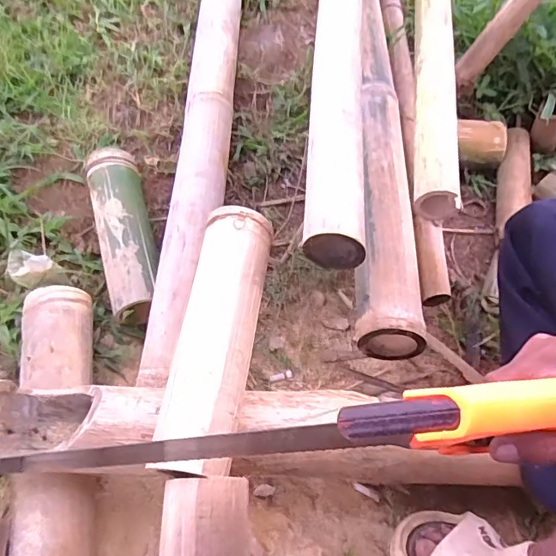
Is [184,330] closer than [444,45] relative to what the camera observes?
Yes

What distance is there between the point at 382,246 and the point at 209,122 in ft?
1.16

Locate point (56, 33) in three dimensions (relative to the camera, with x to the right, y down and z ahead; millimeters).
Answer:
(-438, -484, 979)

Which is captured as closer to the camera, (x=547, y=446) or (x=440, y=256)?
(x=547, y=446)

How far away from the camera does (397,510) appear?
582mm

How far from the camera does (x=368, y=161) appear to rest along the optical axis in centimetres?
70.5

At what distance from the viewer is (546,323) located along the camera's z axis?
0.51m

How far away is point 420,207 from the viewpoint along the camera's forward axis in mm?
520

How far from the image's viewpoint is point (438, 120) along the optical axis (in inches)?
21.63

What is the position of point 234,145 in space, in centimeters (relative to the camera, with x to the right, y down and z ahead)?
(-7.8, -23.9, 89.3)

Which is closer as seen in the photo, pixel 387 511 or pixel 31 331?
pixel 387 511

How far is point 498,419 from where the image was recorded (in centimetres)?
27.8

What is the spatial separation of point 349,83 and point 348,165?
0.381 ft

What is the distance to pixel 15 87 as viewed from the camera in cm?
91.2

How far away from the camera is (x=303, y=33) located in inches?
38.20

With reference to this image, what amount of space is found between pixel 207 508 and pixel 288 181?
59.1 centimetres

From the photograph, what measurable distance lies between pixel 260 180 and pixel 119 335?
1.166 ft

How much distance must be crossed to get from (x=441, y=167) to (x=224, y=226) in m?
0.23

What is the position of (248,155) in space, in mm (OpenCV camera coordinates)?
(-53, -217, 880)

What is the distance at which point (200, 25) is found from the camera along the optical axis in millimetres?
951

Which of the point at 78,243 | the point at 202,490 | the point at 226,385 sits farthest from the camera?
the point at 78,243

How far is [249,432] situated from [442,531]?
0.819ft

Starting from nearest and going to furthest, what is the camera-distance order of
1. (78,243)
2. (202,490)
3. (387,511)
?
(202,490), (387,511), (78,243)
